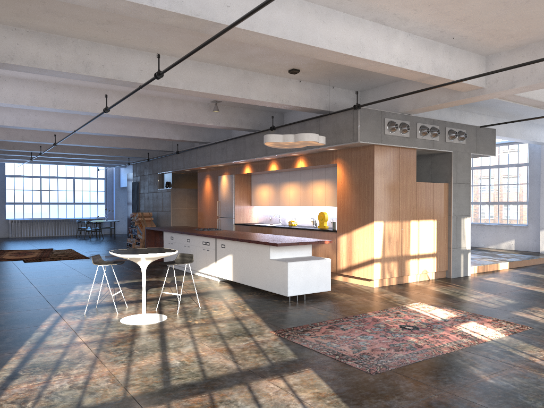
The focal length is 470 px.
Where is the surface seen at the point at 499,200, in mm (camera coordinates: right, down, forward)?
(7362, -507, 16726)

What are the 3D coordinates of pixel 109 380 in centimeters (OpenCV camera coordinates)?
(-165, 150, 424)

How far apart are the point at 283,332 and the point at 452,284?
4809 millimetres

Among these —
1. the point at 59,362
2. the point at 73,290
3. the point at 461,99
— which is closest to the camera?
the point at 59,362

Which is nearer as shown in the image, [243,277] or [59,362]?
[59,362]

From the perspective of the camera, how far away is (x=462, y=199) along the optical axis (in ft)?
33.7

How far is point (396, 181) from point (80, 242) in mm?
15142

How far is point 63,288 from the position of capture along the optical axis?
8914 millimetres

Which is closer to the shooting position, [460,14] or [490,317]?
[460,14]

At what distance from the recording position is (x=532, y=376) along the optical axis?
14.3 feet

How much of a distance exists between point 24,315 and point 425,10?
6.79m

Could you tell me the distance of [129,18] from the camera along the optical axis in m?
6.02

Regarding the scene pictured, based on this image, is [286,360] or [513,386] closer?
[513,386]

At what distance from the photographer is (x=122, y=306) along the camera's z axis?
730 cm

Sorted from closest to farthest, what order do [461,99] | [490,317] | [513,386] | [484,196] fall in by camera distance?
[513,386]
[490,317]
[461,99]
[484,196]

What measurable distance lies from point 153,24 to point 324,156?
189 inches

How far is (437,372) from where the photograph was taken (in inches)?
175

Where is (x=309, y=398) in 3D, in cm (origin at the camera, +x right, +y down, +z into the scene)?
(15, 151, 385)

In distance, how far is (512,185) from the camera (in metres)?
16.3

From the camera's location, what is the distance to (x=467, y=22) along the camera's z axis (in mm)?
6154

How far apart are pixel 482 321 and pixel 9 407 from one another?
5.45 m

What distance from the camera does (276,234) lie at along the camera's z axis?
11647 millimetres

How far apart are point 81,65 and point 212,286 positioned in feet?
14.8
